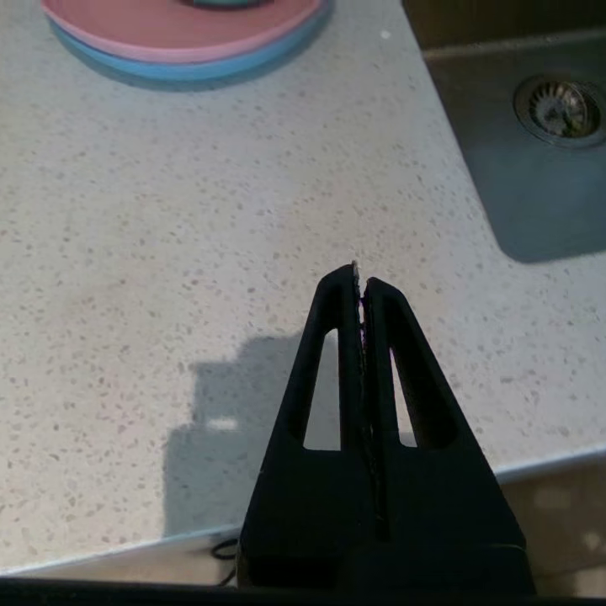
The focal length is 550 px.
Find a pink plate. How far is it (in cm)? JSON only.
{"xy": [146, 30], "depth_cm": 36.7}
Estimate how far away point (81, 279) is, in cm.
30.6
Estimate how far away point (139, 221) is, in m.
0.322
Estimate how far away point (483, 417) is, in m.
0.269
